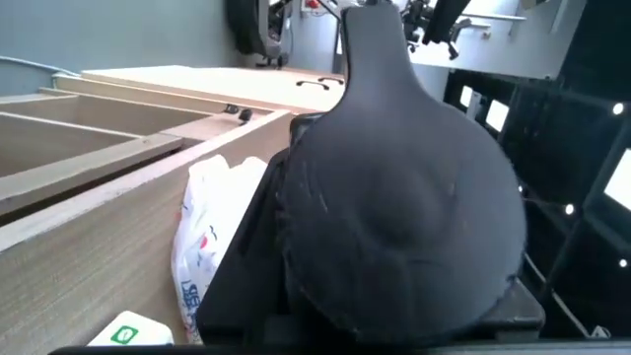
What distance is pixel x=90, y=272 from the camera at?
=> 24.4 cm
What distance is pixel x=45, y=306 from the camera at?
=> 21.0 cm
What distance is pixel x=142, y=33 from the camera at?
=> 118.2 cm
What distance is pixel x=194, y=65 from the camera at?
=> 155.6 cm
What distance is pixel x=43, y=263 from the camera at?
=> 20.7 cm
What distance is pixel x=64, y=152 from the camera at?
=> 57.4 cm
